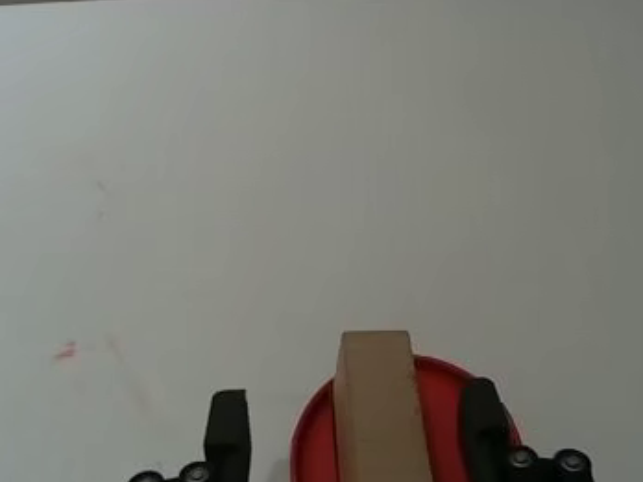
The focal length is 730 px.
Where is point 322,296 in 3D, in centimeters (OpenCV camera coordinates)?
(0.0, 1.9, 25.6)

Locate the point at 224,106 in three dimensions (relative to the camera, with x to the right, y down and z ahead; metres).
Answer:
(-0.043, -0.060, 0.322)

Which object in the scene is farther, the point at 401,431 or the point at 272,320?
the point at 272,320

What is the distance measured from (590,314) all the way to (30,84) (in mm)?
262

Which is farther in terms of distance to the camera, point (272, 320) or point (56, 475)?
point (272, 320)

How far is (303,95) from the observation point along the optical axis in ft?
1.068

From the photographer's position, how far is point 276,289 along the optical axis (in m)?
0.259

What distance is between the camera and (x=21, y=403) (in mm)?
232

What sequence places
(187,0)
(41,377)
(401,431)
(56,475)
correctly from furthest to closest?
(187,0) > (41,377) > (56,475) > (401,431)

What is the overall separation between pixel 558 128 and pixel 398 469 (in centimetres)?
18.9

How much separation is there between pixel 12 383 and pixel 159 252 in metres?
0.068

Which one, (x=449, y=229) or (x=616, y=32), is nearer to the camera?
(x=449, y=229)

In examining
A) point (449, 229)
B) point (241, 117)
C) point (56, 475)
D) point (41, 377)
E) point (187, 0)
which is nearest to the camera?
point (56, 475)

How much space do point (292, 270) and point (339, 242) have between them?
0.021 m

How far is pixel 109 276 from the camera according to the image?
0.267 metres

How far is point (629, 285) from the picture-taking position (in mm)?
254

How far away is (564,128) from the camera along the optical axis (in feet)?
1.006

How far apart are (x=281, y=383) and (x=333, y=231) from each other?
0.219ft

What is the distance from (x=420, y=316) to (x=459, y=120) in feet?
0.341

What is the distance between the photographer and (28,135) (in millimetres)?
316

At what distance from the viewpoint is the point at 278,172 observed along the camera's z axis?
0.976 feet

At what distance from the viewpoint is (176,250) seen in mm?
274

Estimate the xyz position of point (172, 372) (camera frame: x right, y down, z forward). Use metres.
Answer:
(-0.048, 0.043, 0.238)
